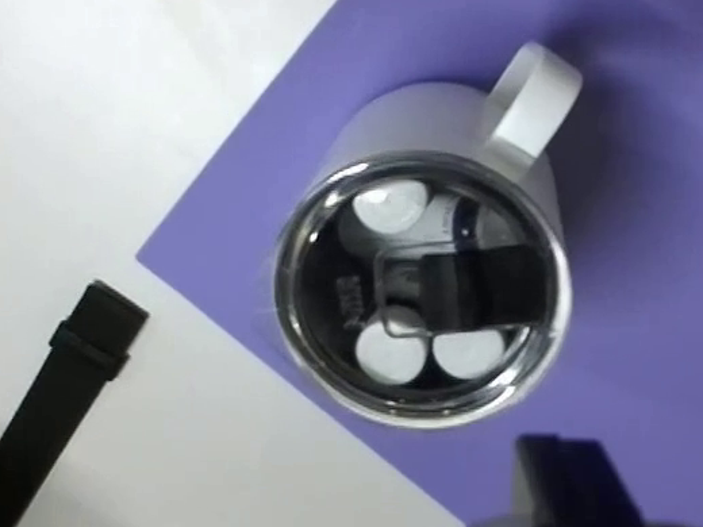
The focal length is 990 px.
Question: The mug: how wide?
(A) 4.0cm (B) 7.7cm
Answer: (B)

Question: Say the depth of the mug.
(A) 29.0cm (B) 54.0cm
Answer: (A)

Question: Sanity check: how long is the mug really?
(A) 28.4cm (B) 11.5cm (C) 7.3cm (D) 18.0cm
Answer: (B)

